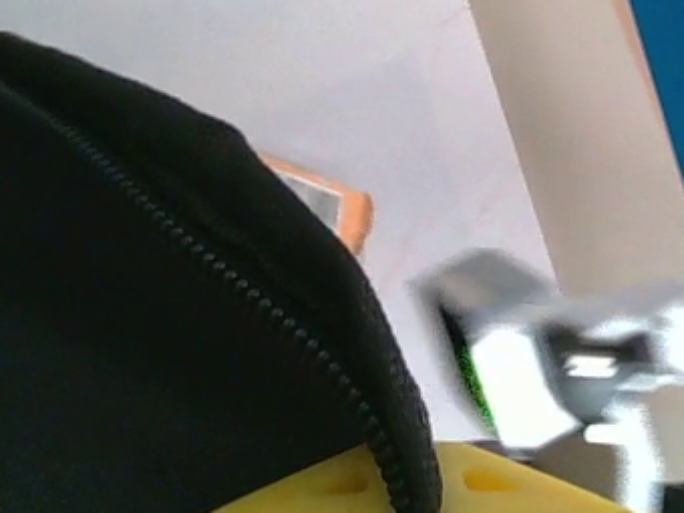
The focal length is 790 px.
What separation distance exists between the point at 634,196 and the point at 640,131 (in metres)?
0.06

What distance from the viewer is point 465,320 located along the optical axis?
0.18m

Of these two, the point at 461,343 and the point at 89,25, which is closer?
the point at 461,343

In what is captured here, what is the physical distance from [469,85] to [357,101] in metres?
0.16

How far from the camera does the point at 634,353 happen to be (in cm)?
18.2

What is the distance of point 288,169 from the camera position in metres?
0.51

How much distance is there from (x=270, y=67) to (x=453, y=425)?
0.30 meters

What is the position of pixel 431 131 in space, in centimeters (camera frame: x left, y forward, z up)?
(-7.4, 64.8, 10.4)

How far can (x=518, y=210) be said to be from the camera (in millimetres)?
730

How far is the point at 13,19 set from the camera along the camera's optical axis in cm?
40.5

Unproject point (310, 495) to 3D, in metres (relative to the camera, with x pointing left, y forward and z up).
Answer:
(0.003, 0.080, -0.023)

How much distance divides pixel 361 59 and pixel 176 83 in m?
0.18

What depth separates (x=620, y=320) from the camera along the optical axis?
0.18 meters

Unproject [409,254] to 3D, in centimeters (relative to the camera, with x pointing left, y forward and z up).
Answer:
(-5.2, 60.2, 0.2)

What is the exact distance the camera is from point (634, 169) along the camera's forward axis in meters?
0.74

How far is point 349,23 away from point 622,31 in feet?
0.92

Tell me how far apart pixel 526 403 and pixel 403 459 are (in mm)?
113

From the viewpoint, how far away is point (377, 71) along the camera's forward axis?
24.02 inches

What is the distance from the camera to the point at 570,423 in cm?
18.6
